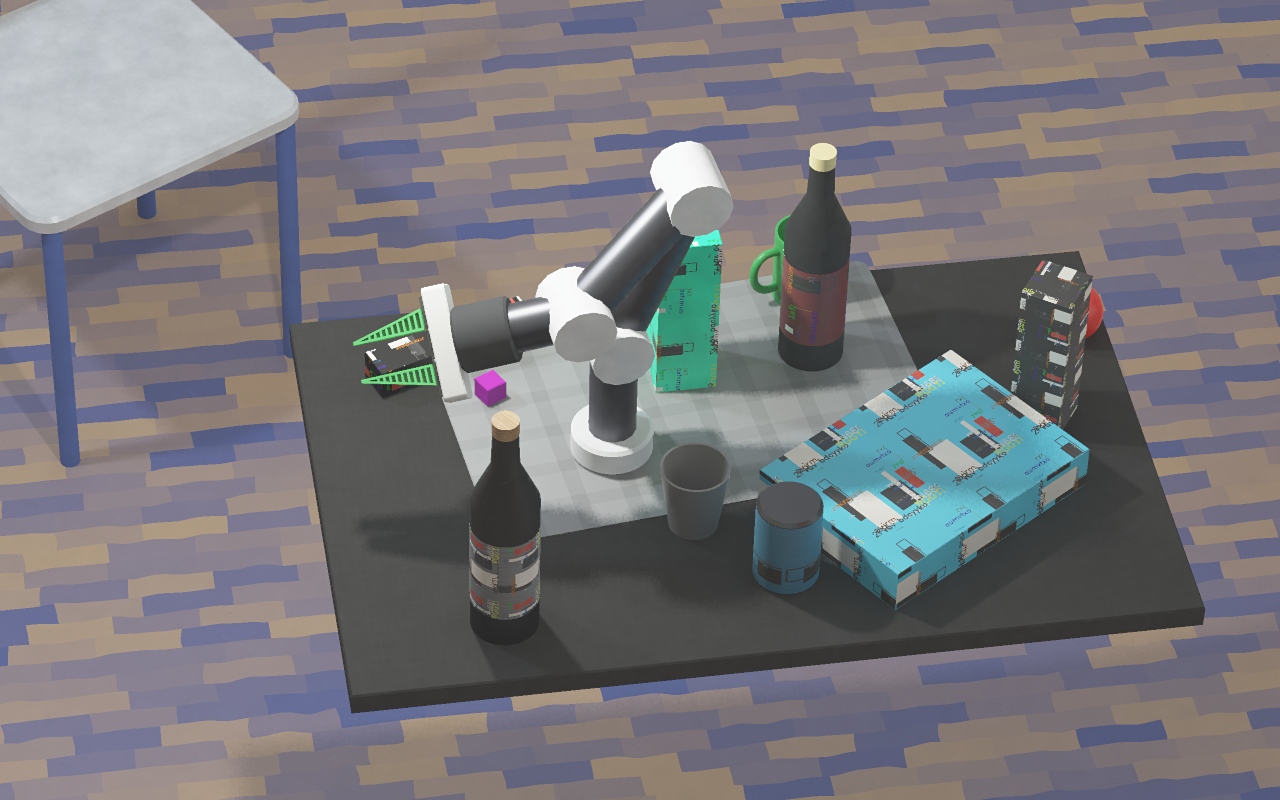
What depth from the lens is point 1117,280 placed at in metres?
6.871

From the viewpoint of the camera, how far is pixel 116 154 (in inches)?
248.67

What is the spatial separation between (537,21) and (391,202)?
0.487 meters

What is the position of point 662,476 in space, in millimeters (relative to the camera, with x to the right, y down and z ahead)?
(25, 85, 5157)

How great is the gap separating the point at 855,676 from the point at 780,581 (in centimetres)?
116.2

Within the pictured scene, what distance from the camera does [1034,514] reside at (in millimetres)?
5240

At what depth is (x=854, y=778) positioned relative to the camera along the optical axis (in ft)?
20.131

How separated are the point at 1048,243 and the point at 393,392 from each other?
1.812m

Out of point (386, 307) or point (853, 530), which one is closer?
point (853, 530)

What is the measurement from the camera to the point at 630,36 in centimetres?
726.4

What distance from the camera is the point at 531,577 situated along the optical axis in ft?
16.500

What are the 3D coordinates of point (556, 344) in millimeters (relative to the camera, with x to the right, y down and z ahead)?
(-90, -60, 5044)

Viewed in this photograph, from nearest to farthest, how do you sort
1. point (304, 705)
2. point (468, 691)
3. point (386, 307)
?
point (468, 691), point (304, 705), point (386, 307)

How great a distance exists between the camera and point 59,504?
254.95 inches

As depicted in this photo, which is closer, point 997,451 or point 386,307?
point 997,451

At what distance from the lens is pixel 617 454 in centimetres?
525.6

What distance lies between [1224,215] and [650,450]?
6.330ft
